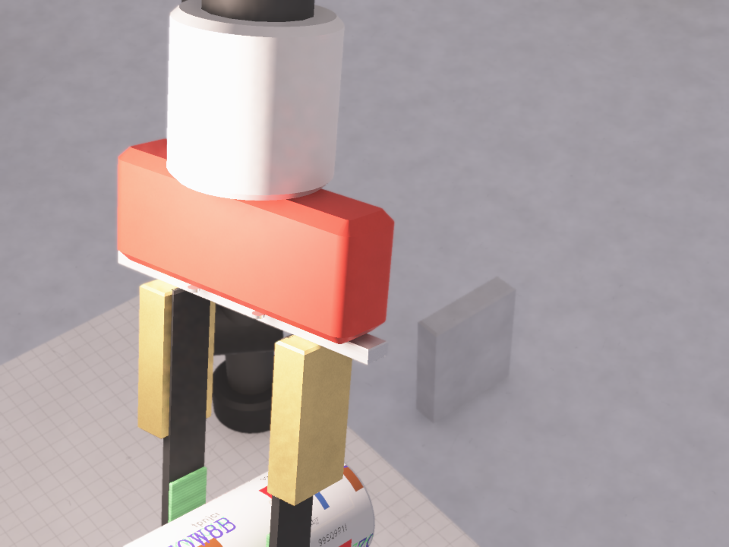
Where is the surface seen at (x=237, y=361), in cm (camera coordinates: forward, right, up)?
(107.7, -10.2, -7.0)

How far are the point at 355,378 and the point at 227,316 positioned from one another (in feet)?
4.36

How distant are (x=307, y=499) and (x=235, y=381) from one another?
565 mm

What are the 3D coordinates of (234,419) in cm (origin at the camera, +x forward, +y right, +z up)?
(110.2, -10.7, -12.0)

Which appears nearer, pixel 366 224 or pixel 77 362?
pixel 366 224

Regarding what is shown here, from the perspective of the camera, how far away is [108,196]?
2.76m

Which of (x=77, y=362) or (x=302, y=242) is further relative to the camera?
(x=77, y=362)

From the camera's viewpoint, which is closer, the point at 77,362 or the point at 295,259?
the point at 295,259

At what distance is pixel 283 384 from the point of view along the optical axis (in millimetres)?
498

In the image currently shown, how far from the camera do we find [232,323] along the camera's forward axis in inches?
41.18

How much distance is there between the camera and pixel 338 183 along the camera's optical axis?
2.79m

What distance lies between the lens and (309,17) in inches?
18.69

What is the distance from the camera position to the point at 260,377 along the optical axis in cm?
109.0

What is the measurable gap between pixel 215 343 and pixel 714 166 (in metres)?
1.98

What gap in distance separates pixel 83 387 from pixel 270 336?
0.20 meters

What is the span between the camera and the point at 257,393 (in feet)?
3.61

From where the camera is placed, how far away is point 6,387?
3.800 ft

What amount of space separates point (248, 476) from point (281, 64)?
667 mm

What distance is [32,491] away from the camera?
1071 millimetres

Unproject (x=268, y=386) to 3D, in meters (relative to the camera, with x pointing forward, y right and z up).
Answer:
(1.103, -0.079, -0.092)

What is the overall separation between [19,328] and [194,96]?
208.7 cm
